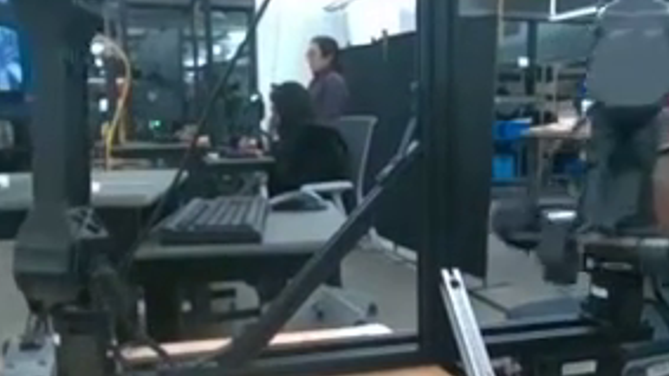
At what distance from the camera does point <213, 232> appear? The camera is separated from point <213, 232> by 1.267 m.
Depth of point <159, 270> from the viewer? Judging by eye, point <159, 270> is 1.200 m from the camera.
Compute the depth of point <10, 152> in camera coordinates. The camera sees point <10, 152> at a depth of 1.301 m.
